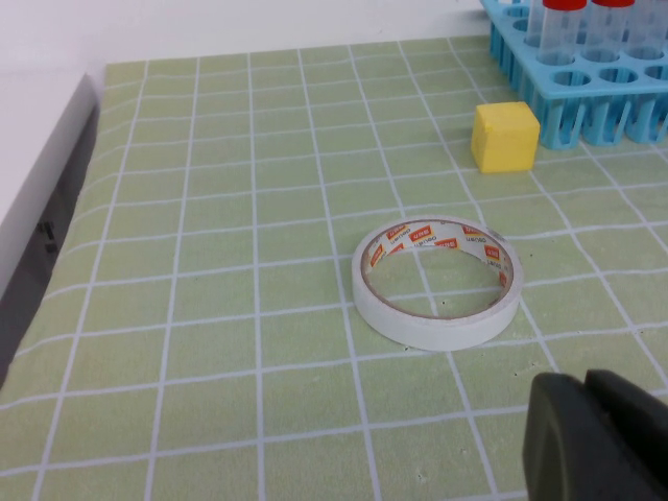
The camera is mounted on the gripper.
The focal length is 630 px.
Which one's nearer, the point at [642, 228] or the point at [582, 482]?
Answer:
the point at [582, 482]
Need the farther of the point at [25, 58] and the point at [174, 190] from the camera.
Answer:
the point at [25, 58]
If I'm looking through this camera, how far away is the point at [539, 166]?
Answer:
479 mm
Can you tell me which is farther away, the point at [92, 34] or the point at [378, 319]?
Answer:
the point at [92, 34]
